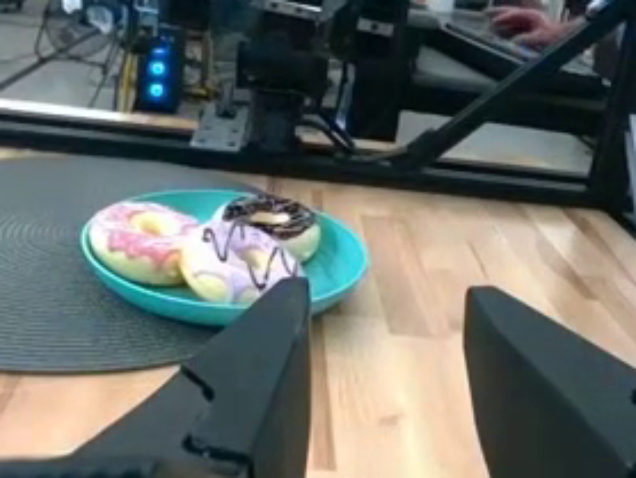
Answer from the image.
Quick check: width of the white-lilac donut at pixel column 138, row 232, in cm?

6.0

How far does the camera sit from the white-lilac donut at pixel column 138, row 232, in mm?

458

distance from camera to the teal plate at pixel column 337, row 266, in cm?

48.1

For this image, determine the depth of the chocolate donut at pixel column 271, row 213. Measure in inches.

19.3

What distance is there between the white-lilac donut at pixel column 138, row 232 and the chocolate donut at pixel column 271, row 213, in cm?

8.6

